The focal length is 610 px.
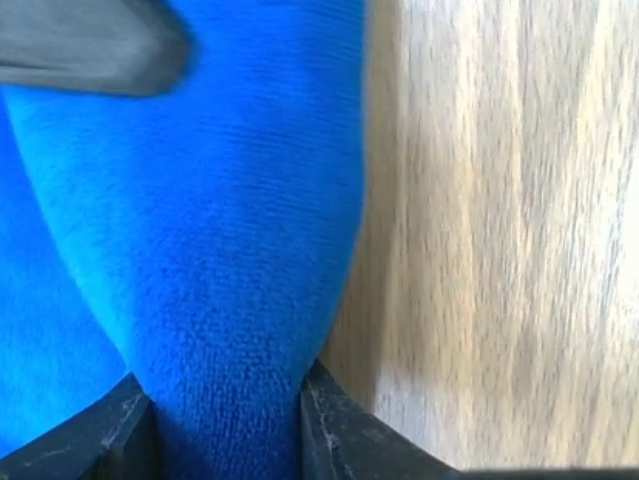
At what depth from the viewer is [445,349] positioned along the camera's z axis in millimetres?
154

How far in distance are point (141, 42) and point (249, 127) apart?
24 millimetres

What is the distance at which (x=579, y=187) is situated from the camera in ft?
0.457

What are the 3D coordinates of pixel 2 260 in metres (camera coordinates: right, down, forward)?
(-0.098, 0.006, 0.179)

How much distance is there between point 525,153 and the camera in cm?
14.0

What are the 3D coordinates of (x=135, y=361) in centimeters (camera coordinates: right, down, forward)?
(-3.5, 2.3, 11.0)

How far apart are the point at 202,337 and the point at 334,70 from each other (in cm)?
5.8

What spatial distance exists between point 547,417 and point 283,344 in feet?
0.254

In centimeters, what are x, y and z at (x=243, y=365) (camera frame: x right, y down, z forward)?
(-1.4, 2.3, 11.0)

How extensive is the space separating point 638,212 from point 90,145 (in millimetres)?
116

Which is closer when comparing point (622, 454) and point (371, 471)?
point (371, 471)

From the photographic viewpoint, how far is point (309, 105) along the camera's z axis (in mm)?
119

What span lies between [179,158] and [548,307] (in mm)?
92

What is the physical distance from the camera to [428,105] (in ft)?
0.471

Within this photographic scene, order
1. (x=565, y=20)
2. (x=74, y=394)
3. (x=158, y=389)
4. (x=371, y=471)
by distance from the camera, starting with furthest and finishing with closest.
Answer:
1. (x=74, y=394)
2. (x=565, y=20)
3. (x=158, y=389)
4. (x=371, y=471)

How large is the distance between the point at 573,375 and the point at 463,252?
0.039 meters

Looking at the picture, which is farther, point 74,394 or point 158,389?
point 74,394

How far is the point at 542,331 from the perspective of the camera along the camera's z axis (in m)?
0.147

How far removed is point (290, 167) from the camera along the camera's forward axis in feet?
0.382

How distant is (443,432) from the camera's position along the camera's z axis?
0.159 metres

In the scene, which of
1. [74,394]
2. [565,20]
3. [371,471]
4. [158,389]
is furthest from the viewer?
[74,394]

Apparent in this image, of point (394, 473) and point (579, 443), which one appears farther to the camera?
point (579, 443)

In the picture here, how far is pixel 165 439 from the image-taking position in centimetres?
10.8
